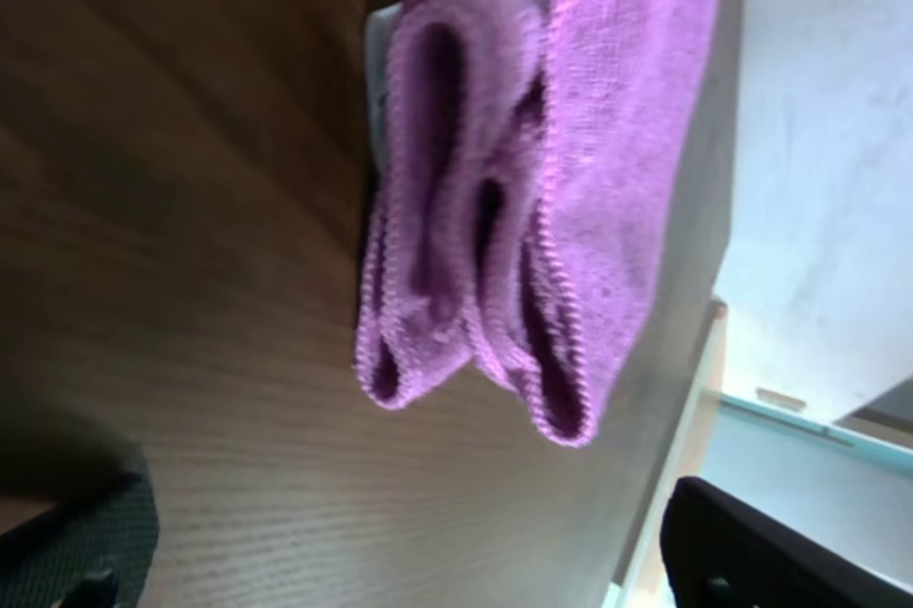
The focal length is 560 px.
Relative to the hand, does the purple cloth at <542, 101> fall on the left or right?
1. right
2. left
1. right

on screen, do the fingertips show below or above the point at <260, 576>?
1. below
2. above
2. above

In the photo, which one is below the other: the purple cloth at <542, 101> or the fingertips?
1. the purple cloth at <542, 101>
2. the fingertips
2. the fingertips

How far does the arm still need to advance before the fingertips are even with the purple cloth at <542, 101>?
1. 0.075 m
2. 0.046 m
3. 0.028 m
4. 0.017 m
2. 0.046 m

